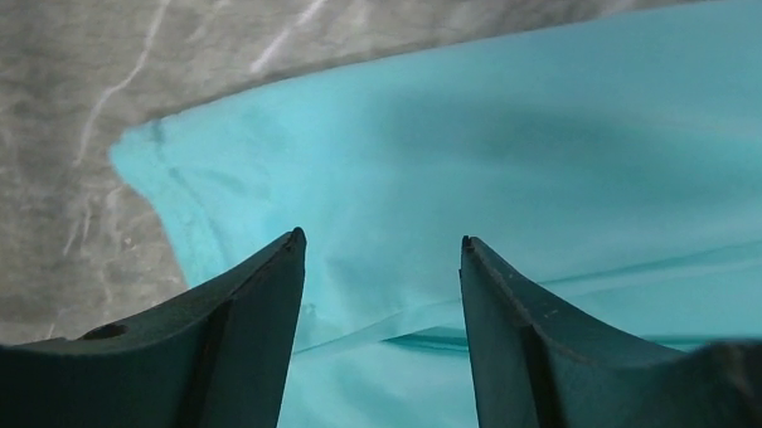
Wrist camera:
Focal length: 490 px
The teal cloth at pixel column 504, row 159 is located 0.09 metres from the end effector's fingertips.
